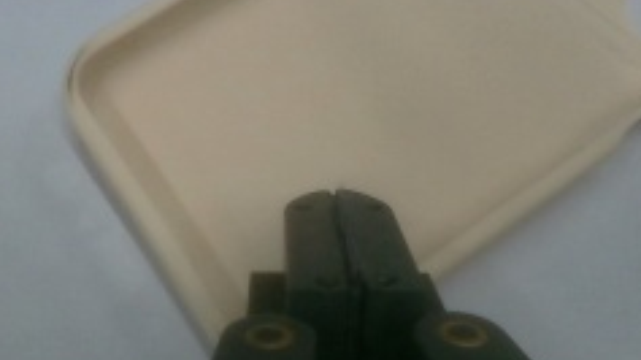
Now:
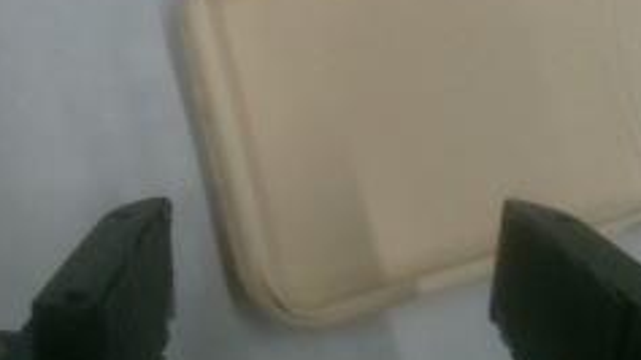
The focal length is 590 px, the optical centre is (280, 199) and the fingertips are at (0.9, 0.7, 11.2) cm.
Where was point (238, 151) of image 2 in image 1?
[159, 226]
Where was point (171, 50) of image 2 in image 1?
[82, 159]
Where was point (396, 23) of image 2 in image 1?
[288, 38]
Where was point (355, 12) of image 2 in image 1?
[242, 46]
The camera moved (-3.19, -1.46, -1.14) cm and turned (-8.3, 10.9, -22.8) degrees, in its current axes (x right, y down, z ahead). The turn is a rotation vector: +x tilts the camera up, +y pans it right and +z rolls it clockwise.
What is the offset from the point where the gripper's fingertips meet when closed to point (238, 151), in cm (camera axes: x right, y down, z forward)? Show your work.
Same point in image 1: (159, 226)
Lens distortion: small
With the camera's turn undone = (159, 226) rotated by (8.3, -10.9, 22.8) degrees = (53, 66)
Shift in x = 53 - 238 = -185 px
Pixels from centre = 53 - 280 = -227 px
Depth = (focal length * move right - pixels from centre * move ahead) / shift = (590 * (-3.19) - (-227) * (-1.14)) / (-185) = (-1882.1 - 258.78) / (-185) = -2140.88 / (-185) = 11.6 cm
Right of the camera = (x - centre x) * depth / focal length = (238 - 280) * 11.6 / 590 = -0.8 cm
Down from the camera = (y - centre y) * depth / focal length = (151 - 199) * 11.6 / 590 = -0.9 cm
Offset = (right, down, depth) - fingertips = (-0.8, -0.9, 11.6) - (0.9, 0.7, 11.2) = (-1.7, -1.6, 0.4) cm
If I closed now, would that point be between the fingertips? maybe
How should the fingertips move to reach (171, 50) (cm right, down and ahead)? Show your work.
Same point in image 1: (82, 159)
Lens distortion: small
With the camera's turn undone = (82, 159) rotated by (8.3, -10.9, 22.8) degrees = (-5, -41)
Shift in x = -5 - 171 = -176 px
Pixels from centre = -5 - 280 = -285 px
Depth = (focal length * move right - pixels from centre * move ahead) / shift = (590 * (-3.19) - (-285) * (-1.14)) / (-176) = (-1882.1 - 324.9) / (-176) = -2207 / (-176) = 12.5 cm
Right of the camera = (x - centre x) * depth / focal length = (171 - 280) * 12.5 / 590 = -2.3 cm
Down from the camera = (y - centre y) * depth / focal length = (50 - 199) * 12.5 / 590 = -3.2 cm
Offset = (right, down, depth) - fingertips = (-2.3, -3.2, 12.5) - (0.9, 0.7, 11.2) = (-3.2, -3.9, 1.3) cm
If I closed now, would that point be between the fingertips? no
